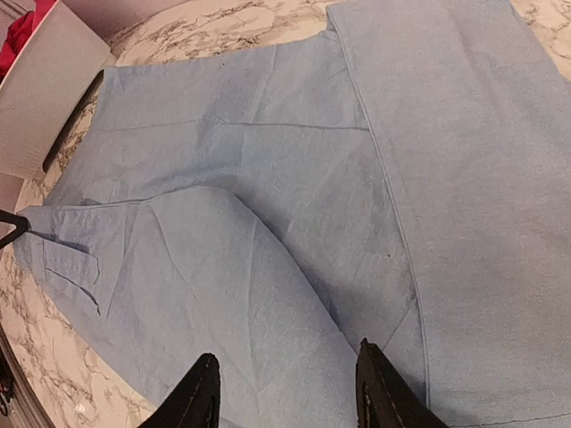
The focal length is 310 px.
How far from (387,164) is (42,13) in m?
0.557

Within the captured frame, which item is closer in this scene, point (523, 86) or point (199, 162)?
point (523, 86)

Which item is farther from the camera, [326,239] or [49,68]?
[49,68]

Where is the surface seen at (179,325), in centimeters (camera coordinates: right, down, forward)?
(-7.8, 8.9, 22.3)

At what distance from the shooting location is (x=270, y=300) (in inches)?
7.35

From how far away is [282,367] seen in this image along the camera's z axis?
170 millimetres

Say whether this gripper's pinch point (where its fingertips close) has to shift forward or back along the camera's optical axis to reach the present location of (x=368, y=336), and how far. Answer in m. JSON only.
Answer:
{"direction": "forward", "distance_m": 0.080}

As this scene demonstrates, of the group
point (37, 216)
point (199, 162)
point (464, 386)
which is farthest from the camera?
point (37, 216)

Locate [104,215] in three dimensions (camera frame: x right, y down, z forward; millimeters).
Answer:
(-195, 4, 308)

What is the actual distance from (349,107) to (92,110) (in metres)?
0.453

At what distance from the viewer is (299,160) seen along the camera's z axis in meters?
0.231

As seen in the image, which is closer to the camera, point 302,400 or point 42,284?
point 302,400

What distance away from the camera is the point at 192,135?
28.5 centimetres

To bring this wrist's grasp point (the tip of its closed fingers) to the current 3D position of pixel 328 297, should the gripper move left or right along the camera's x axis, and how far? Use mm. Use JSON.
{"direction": "right", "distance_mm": 32}

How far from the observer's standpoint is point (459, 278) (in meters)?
0.160

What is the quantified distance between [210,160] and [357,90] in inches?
5.43

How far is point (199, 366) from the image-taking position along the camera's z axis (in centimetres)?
8.0

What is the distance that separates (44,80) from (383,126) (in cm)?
52.2

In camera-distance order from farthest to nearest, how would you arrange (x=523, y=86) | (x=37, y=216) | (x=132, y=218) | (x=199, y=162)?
1. (x=37, y=216)
2. (x=132, y=218)
3. (x=199, y=162)
4. (x=523, y=86)

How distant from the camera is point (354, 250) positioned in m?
0.194

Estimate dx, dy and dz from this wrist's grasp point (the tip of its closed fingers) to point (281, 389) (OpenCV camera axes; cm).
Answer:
(0.1, 5.7, 7.3)

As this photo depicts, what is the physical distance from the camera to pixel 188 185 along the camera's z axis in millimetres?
264

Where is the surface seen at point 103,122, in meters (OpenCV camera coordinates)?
(-0.261, -0.133, 0.397)

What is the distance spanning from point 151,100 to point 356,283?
1.051ft

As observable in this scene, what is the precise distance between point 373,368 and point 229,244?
15.1cm

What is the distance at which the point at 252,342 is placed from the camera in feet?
0.609

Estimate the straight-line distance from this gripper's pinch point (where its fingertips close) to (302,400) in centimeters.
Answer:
8.8
